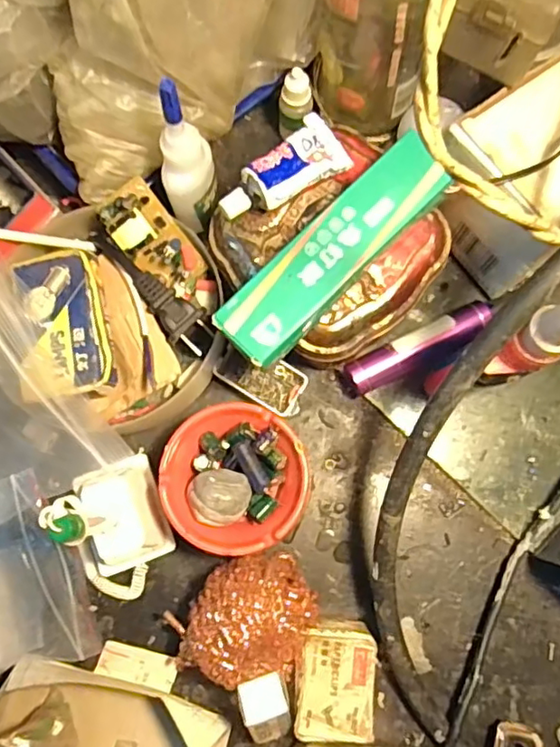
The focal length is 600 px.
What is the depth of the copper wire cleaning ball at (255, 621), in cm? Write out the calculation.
Edges: (187, 620), (316, 620)
Real size ≈ 6.8 cm
Size in the image = 316 - 187 = 129 px
Distance from the camera = focal length × real size / size in the image = 600 × 6.8 / 129 = 31.6 cm
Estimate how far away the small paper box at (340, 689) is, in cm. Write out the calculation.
Edges: (338, 621), (333, 743)
Real size ≈ 6.7 cm
Size in the image = √((338 - 333)² + (743 - 621)²) = 122 px
Distance from the camera = focal length × real size / size in the image = 600 × 6.7 / 122 = 33.0 cm
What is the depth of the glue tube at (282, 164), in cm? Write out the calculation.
Edges: (228, 219), (333, 132)
Real size ≈ 7.3 cm
Size in the image = √((333 - 228)² + (219 - 132)²) = 136 px
Distance from the camera = focal length × real size / size in the image = 600 × 7.3 / 136 = 32.2 cm
